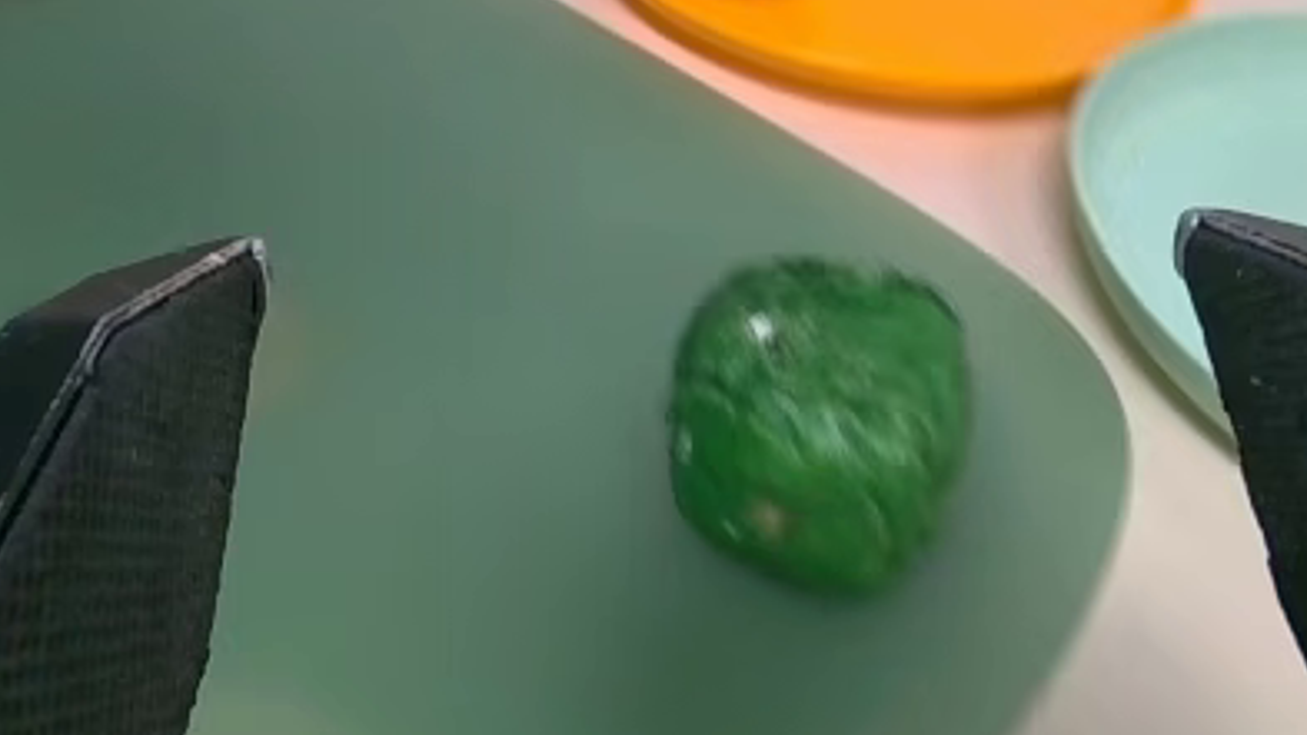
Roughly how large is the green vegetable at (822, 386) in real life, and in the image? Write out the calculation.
Real size: about 5.6 cm
Edges: (792, 586), (841, 264)
Size in the image = sqrt((841 - 792)^2 + (586 - 264)^2) = 326 px
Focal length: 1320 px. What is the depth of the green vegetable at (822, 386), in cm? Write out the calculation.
Depth = focal length * real size / size in the image = 1320 * 5.6 / 326 = 22.7 cm
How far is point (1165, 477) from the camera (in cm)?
26.3
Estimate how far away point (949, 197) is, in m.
0.329
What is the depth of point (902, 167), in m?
0.338
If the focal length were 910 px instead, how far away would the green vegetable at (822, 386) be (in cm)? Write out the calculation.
Depth = focal length * real size / size in the image = 910 * 5.6 / 326 = 15.6 cm
